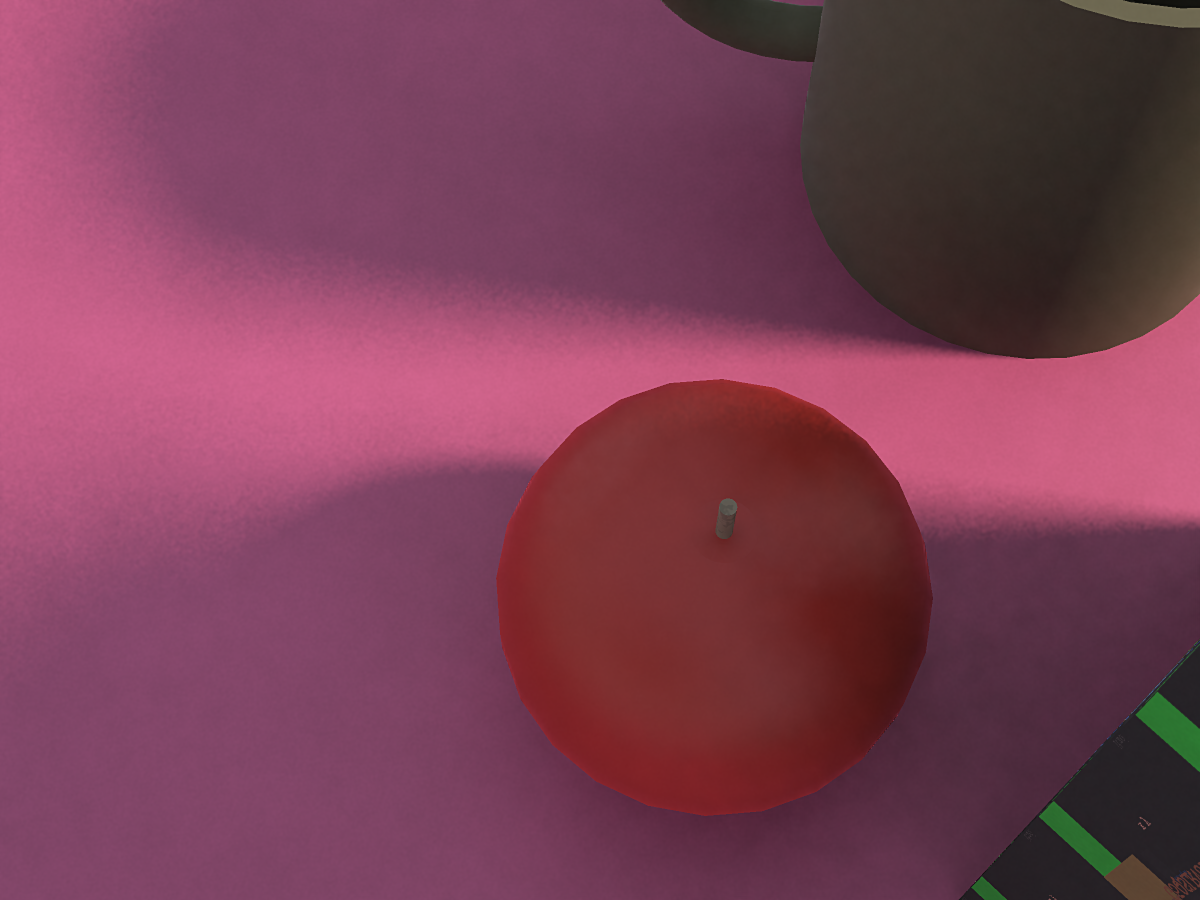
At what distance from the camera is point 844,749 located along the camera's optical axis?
1.047 feet

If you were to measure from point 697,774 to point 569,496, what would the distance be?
0.04 metres

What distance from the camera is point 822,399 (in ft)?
1.26

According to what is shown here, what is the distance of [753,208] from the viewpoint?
39.7 cm

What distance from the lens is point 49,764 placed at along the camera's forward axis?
359mm

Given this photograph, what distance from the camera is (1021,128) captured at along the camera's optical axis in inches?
12.46

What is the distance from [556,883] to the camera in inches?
13.85

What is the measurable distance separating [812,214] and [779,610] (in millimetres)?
114

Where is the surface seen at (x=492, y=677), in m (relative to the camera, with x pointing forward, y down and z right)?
(0.364, 0.039, -0.018)

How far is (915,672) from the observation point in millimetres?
327

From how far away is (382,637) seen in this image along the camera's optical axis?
0.37 meters

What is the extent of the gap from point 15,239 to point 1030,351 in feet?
0.61

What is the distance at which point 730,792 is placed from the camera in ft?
1.04

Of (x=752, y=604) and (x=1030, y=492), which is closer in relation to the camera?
(x=752, y=604)

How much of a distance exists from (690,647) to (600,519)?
23 mm

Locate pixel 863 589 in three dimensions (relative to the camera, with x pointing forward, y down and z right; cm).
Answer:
(31.1, 2.0, 3.8)

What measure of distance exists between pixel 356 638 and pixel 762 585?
9.0 centimetres

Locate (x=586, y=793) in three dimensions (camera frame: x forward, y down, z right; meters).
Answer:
(0.357, 0.057, -0.002)

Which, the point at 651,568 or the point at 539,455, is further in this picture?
the point at 539,455

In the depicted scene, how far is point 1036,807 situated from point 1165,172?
0.353ft
